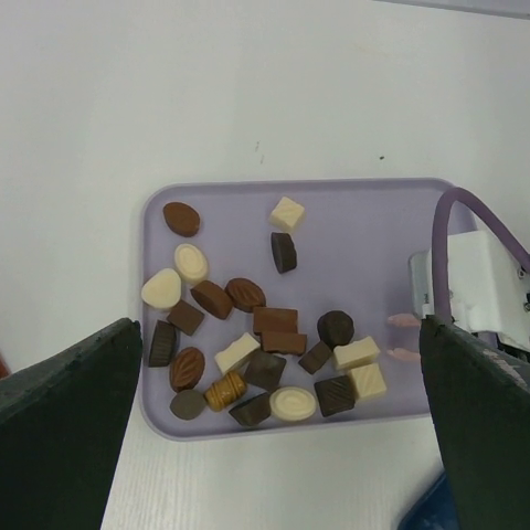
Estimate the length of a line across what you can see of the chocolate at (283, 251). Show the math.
True size ≈ 3.4 cm
Endpoints: (280, 233), (287, 271)
Size in the image = √((287 - 280)² + (271 - 233)²) = 39 px
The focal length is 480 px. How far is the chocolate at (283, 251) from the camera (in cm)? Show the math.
Depth = focal length · true size / size in the image = 480 · 3.4 / 39 = 41.8 cm
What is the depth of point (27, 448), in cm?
8.2
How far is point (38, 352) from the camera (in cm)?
36.8
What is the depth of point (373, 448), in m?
0.37
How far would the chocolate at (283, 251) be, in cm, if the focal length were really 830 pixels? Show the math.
Depth = focal length · true size / size in the image = 830 · 3.4 / 39 = 72.4 cm
